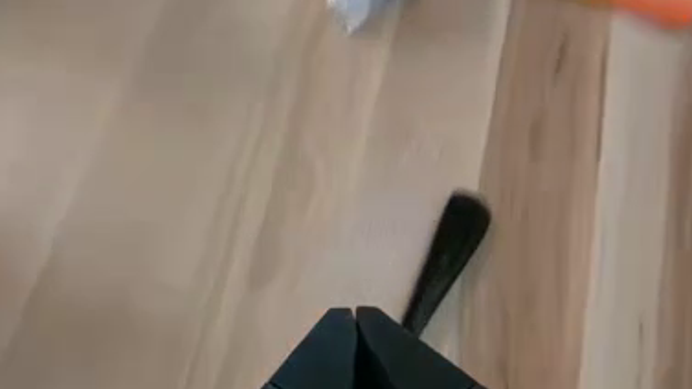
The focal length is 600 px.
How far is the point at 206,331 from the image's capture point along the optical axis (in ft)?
0.593

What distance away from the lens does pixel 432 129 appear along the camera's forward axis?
22.3 cm

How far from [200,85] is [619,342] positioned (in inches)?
6.67

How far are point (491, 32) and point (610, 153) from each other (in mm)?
66

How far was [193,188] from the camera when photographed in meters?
0.199

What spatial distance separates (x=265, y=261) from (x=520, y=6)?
0.151 m

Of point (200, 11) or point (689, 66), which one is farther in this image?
point (689, 66)

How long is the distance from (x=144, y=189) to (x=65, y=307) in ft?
0.150

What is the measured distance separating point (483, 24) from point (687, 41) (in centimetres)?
8.7

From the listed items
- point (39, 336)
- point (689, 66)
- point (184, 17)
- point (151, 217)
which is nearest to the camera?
point (39, 336)

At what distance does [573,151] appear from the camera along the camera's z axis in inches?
8.98

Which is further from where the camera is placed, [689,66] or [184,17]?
[689,66]

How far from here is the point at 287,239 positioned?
197 mm

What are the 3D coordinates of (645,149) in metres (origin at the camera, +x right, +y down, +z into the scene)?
(0.112, -0.017, 0.233)

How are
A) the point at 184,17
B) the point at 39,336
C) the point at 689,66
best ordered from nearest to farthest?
the point at 39,336 → the point at 184,17 → the point at 689,66

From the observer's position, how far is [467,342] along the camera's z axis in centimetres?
19.2

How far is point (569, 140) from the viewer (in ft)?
0.754

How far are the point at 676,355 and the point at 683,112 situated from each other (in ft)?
0.319

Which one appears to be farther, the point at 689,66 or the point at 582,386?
the point at 689,66

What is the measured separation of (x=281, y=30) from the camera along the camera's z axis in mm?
231

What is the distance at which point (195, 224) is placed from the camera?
0.194 metres

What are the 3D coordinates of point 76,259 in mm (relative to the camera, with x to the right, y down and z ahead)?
(-86, 21, 183)

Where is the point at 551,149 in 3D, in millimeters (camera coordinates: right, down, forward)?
(76, -16, 227)
